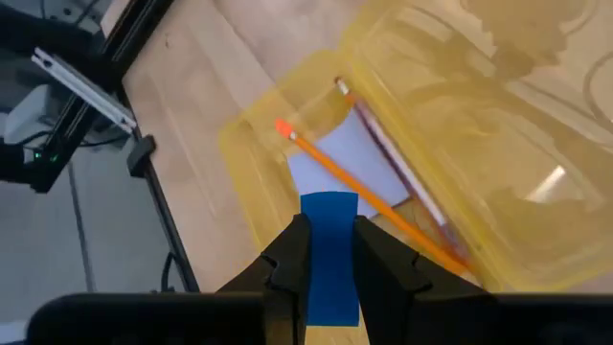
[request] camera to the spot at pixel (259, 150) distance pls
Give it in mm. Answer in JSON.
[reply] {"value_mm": 310}
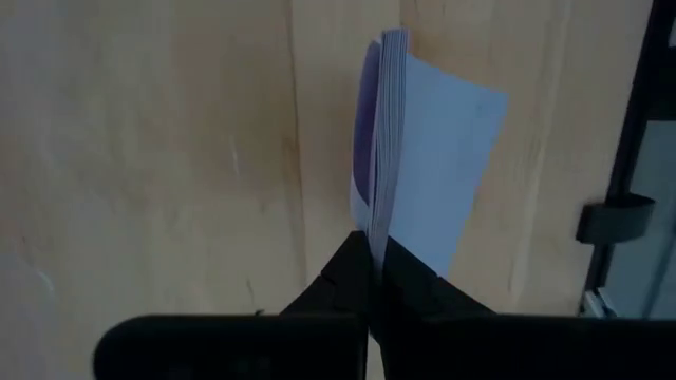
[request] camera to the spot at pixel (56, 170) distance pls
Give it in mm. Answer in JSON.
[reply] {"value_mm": 121}
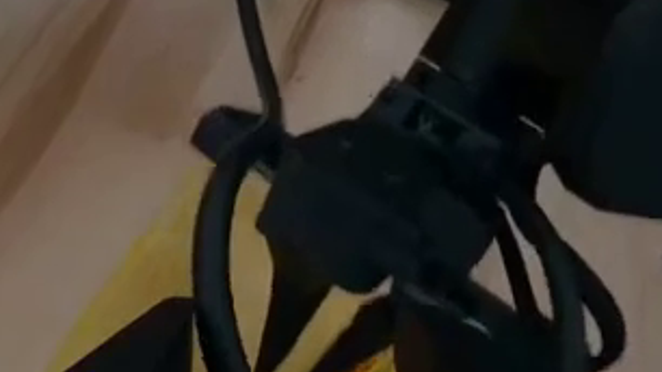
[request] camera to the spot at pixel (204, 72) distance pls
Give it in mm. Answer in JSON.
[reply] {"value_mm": 504}
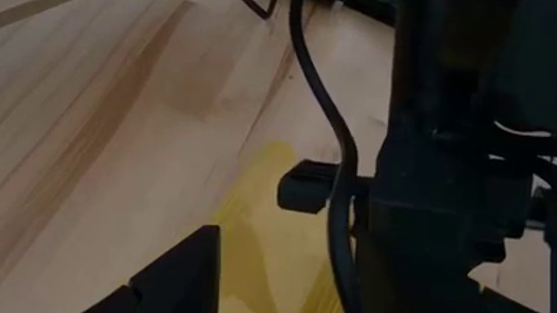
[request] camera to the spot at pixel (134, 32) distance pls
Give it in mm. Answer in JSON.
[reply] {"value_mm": 501}
